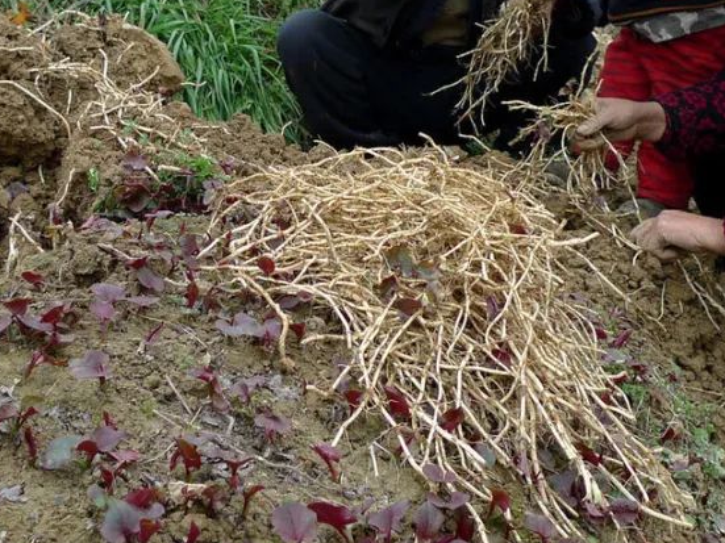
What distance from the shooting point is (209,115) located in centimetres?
426

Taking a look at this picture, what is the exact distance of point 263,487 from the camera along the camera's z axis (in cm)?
184

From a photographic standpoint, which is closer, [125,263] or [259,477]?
[259,477]

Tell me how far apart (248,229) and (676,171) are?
1.39m

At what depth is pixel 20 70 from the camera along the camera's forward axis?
3282 millimetres

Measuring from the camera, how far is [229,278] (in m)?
2.39

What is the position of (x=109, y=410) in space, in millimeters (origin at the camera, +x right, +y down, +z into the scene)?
(-463, 254, 1948)

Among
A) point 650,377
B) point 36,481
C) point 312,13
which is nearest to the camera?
point 36,481

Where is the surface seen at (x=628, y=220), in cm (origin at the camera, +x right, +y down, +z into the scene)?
(81, -16, 321)

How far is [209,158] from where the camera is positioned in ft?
9.93

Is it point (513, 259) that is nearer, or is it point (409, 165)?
point (513, 259)

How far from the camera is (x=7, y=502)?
5.57 ft

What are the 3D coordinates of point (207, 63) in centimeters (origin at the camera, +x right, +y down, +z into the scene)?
(-66, -88, 440)

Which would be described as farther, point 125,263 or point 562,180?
point 562,180

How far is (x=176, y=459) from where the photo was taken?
1789 millimetres

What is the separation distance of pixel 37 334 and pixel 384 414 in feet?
2.34

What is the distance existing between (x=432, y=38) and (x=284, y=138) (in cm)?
91

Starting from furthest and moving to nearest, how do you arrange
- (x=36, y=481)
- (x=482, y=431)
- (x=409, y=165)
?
(x=409, y=165) → (x=482, y=431) → (x=36, y=481)

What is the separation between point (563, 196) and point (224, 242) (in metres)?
1.27

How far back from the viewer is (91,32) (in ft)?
12.3

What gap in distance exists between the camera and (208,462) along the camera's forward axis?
1847mm

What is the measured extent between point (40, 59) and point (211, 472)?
2.01 meters

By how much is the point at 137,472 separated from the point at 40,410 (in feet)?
0.76
